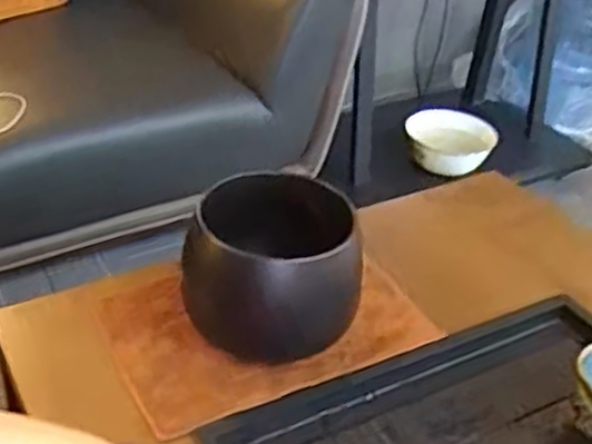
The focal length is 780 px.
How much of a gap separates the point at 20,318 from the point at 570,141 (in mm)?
1648

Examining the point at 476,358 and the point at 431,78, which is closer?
the point at 476,358

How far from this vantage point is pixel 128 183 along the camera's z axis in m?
1.339

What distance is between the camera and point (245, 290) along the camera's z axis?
59.0 centimetres

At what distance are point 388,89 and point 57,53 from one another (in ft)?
3.456

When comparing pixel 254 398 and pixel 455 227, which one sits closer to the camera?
pixel 254 398

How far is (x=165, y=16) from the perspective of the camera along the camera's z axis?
5.485 feet

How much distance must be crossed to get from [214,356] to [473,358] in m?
0.232

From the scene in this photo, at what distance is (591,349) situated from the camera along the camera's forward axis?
2.085 ft

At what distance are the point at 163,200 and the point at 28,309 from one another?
0.719m

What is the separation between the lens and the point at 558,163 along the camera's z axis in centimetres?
201.2

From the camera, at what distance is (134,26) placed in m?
1.650

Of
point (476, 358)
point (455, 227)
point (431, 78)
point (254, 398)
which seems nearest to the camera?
point (254, 398)

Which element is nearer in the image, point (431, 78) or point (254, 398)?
point (254, 398)

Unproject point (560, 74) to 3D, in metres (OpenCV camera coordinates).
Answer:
(0.679, -0.387, 2.148)

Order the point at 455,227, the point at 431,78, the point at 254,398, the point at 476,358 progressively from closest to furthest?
the point at 254,398 < the point at 476,358 < the point at 455,227 < the point at 431,78

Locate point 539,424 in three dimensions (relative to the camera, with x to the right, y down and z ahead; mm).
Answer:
(187, 159, 638)

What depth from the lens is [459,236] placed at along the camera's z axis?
85.2 cm

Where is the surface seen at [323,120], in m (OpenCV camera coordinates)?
(0.045, -0.188, 1.465)

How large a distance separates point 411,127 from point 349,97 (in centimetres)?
24.3

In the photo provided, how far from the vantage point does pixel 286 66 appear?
150.7 cm

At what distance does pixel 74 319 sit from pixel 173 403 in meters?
0.130

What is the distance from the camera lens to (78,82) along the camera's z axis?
1593 mm
